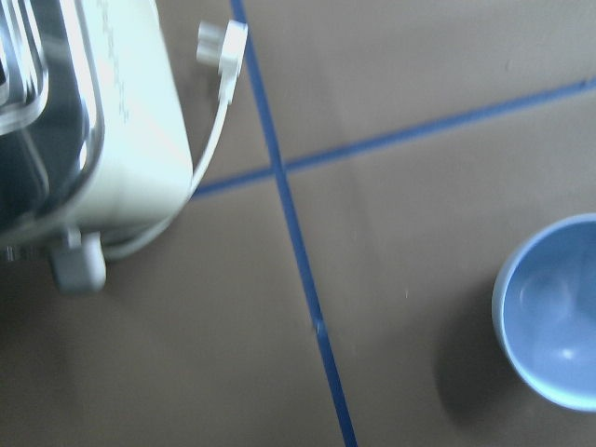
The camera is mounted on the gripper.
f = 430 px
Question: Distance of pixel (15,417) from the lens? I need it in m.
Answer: 0.352 metres.

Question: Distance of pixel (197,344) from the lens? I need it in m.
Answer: 0.352 metres.

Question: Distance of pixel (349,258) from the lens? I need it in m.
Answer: 0.351 metres.

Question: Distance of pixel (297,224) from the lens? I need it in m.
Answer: 0.353 metres.

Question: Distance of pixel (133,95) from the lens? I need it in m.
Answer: 0.234 metres.

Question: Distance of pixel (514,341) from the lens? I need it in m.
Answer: 0.342 metres.

